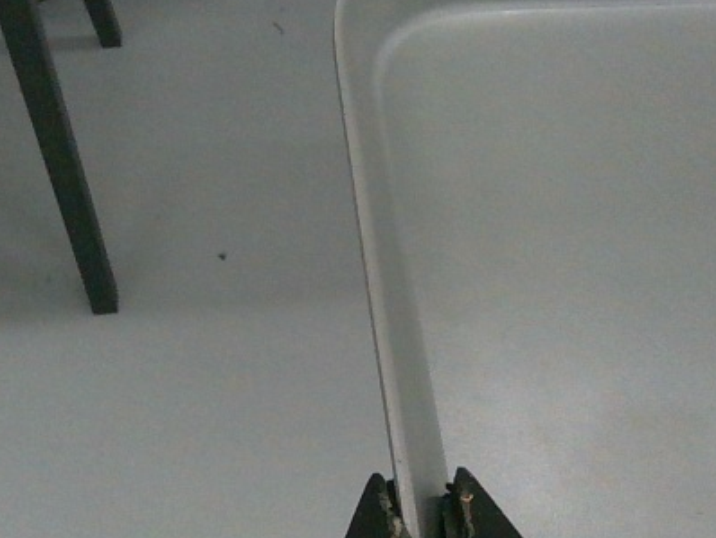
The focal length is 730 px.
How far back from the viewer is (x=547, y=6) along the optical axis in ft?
0.54

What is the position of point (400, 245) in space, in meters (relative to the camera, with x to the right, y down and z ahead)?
(0.007, -0.004, 0.131)

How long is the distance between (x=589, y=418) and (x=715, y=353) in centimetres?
2.5

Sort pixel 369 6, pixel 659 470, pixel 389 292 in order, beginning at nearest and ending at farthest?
1. pixel 659 470
2. pixel 389 292
3. pixel 369 6

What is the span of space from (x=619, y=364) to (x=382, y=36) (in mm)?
83

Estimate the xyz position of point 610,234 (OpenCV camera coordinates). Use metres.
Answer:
(0.045, -0.006, 0.132)

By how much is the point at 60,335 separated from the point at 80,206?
8.06 inches

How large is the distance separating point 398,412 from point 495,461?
0.64 inches

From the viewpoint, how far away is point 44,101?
0.84 m

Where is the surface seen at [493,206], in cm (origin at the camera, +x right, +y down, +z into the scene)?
(2.5, -1.2, 13.7)

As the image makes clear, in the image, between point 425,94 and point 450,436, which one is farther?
point 425,94

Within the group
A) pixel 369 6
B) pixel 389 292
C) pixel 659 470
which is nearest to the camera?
pixel 659 470

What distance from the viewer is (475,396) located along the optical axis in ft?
0.37

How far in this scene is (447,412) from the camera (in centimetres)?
11.2

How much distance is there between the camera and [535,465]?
4.17 inches

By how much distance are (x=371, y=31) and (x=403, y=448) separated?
0.09 metres

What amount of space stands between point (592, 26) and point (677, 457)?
99 millimetres

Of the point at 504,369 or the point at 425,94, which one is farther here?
the point at 425,94

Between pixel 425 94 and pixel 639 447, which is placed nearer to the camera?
pixel 639 447

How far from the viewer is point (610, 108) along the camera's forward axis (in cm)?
15.1

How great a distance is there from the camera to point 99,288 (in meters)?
1.01

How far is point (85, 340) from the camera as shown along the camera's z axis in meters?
1.01

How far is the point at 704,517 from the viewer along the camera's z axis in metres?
0.10
